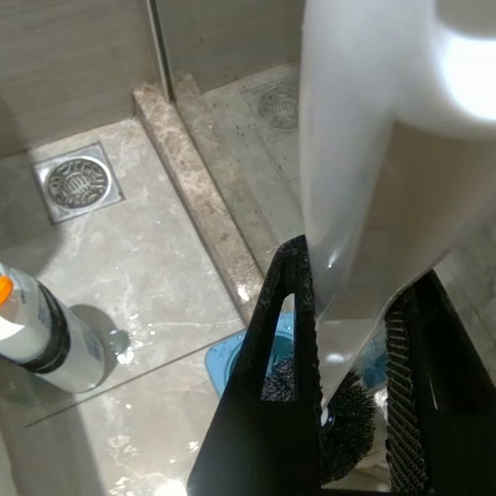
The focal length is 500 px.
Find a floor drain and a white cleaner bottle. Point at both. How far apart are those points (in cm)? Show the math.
Floor drain: pixel (277, 101), depth ≈ 76.9 cm
White cleaner bottle: pixel (13, 316), depth ≈ 38.9 cm
Gap across the image ≈ 35.6 cm
Depth gap = 76.9 - 38.9 = 38.0 cm
Distance = √(gap across the image² + depth gap²) = √(35.6² + 38.0²) = 52.1 cm
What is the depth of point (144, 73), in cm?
68.1
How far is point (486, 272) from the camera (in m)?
0.705
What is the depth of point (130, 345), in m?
0.620
